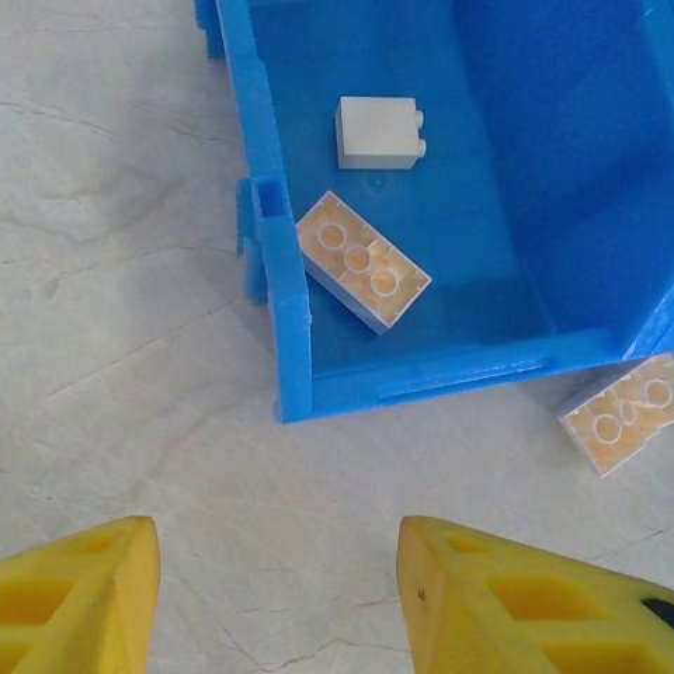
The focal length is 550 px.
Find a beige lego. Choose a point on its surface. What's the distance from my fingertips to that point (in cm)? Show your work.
Where the fingertips would meet: at (277, 547), depth: about 9.3 cm
Beige lego: at (629, 412), depth: about 25.4 cm
Ahead = object depth - fingertip depth = 25.4 - 9.3 = 16.1 cm
Right of the fingertips: about 16.5 cm
Down from the fingertips: about -0.1 cm
Straight-line distance = sqrt(ahead^2 + right^2 + down^2) = sqrt(16.1^2 + 16.5^2 + (-0.1)^2) = 23.1 cm
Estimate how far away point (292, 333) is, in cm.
17.2
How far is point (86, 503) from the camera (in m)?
0.253
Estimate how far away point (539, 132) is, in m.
0.249
